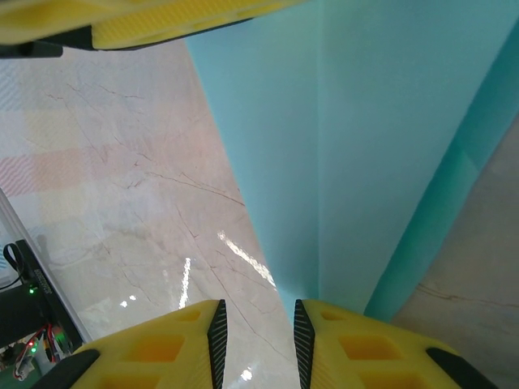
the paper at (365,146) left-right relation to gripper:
right
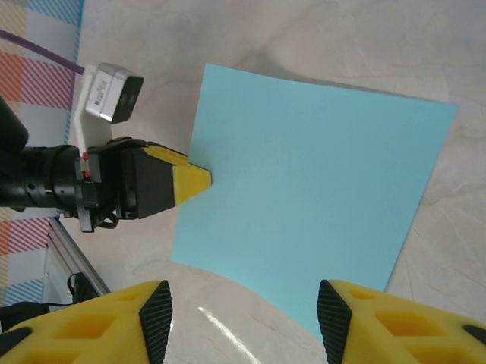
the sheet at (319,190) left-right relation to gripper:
right
